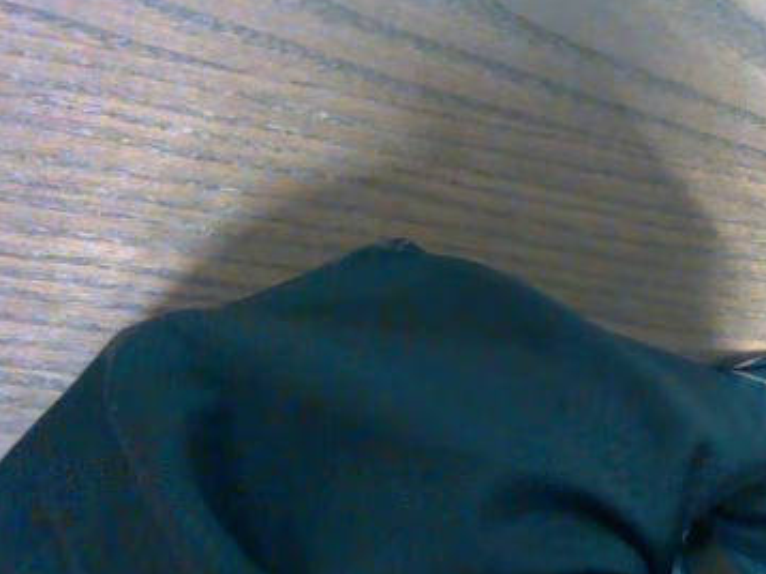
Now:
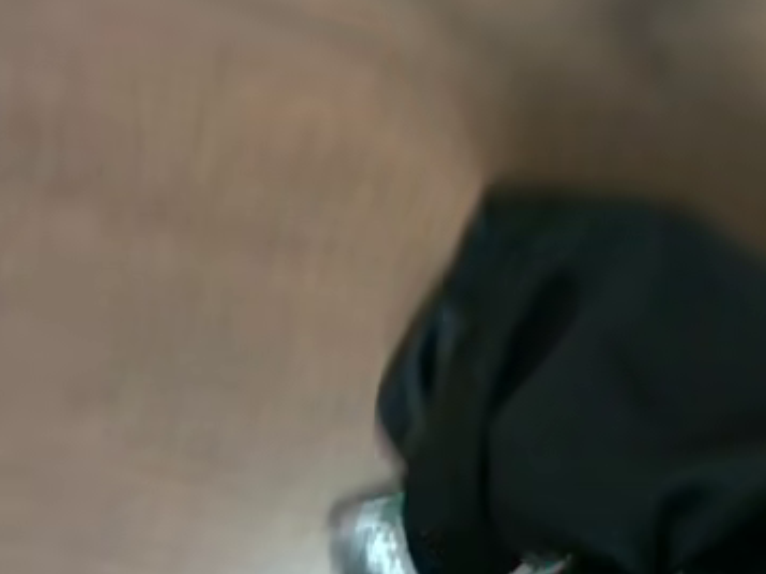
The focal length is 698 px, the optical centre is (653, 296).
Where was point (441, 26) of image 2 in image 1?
out of view
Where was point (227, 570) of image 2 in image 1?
out of view
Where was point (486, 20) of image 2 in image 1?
out of view
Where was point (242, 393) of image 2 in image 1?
out of view
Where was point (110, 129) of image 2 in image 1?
out of view
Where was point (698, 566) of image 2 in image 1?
on the gripper
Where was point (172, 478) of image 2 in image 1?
out of view
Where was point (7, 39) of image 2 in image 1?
out of view
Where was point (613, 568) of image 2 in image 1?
on the gripper
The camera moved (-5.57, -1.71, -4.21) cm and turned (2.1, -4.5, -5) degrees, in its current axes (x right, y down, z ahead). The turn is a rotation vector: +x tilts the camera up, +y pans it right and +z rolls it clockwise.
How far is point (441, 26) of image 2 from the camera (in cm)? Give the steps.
Same point in image 1: out of view, so can't triangulate
Depth by eye ≈ 23.0 cm
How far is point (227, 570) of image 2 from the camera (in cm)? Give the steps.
Same point in image 1: out of view, so can't triangulate
Depth by eye ≈ 20.6 cm
